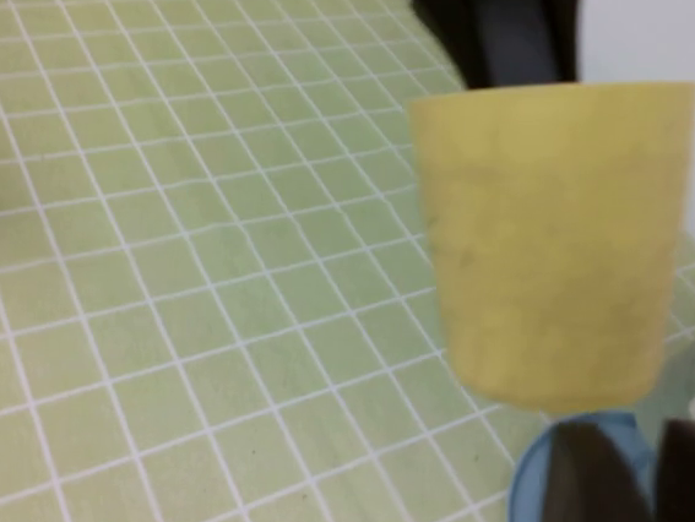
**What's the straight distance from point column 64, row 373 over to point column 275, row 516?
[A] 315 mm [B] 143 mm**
[B]

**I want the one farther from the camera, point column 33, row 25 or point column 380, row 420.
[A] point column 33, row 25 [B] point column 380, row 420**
[A]

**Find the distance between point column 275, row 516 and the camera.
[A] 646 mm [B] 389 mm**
[B]

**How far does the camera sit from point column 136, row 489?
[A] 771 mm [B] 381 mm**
[B]

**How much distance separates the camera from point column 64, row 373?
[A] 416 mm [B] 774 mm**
[A]

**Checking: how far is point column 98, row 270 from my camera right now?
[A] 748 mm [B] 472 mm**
[B]

